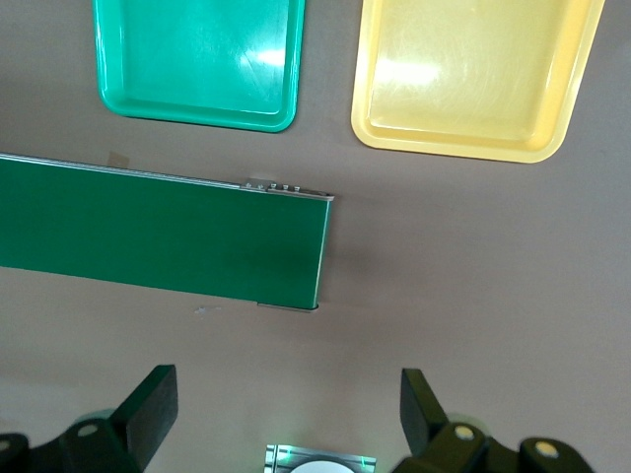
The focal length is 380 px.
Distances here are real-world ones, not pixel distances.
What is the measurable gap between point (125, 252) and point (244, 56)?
29.6 centimetres

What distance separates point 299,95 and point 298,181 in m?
0.11

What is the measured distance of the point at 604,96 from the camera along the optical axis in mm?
473

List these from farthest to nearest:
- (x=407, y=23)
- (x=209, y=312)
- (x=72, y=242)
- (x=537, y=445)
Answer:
(x=209, y=312), (x=72, y=242), (x=407, y=23), (x=537, y=445)

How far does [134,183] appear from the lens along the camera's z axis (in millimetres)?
469

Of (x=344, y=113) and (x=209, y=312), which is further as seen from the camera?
(x=209, y=312)

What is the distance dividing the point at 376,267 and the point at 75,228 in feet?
1.35

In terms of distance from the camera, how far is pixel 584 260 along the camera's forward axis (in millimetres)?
542

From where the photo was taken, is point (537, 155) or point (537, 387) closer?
point (537, 155)

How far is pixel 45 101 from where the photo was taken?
514mm

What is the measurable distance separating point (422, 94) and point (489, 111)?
89 mm

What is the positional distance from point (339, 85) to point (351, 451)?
0.61m

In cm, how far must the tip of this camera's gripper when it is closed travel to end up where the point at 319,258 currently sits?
33.1

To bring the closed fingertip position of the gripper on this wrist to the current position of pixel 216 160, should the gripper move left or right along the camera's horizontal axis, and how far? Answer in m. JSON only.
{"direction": "left", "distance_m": 0.129}

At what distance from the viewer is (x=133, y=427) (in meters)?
0.12

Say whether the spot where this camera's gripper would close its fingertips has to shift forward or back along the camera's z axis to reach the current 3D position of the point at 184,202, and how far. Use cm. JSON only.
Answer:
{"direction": "forward", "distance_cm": 31.0}

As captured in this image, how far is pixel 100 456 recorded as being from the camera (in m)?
0.10

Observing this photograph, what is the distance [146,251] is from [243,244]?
0.13 meters

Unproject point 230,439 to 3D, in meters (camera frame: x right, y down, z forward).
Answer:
(-0.159, 0.366, 0.686)

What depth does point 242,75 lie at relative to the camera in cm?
48.8

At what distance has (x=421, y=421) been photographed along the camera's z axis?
0.12 metres

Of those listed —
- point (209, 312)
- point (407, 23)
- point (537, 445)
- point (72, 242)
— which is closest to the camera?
point (537, 445)

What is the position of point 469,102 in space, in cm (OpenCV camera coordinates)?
(19.3, -17.3, 48.4)

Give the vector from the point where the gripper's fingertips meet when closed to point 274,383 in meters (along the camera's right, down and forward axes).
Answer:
(-0.062, 0.185, 0.476)

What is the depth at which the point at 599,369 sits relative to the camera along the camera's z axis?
0.60 meters

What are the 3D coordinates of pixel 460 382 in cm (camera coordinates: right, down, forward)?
(23.3, 23.6, 61.9)
